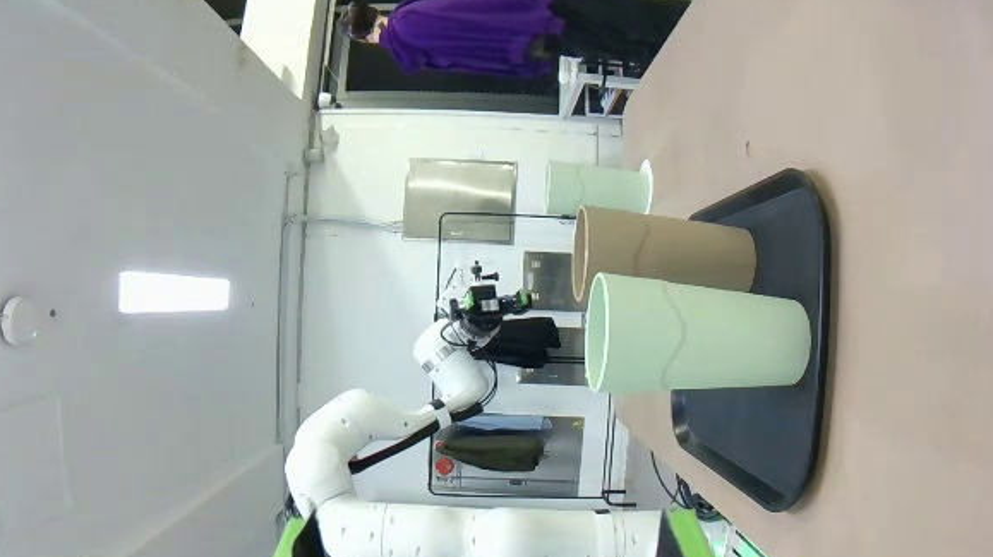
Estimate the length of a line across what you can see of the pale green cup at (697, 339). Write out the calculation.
Real size ≈ 7.2 cm
Edges: (693, 388), (702, 287)
Apparent size = √((702 - 693)² + (388 - 287)²) = 101 px
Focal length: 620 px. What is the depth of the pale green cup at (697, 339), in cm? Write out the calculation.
Depth = focal length × real size / apparent size = 620 × 7.2 / 101 = 44.2 cm
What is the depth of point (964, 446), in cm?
24.0
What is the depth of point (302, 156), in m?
4.48
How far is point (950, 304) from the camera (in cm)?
25.6
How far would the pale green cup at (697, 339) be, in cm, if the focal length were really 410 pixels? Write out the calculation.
Depth = focal length × real size / apparent size = 410 × 7.2 / 101 = 29.2 cm
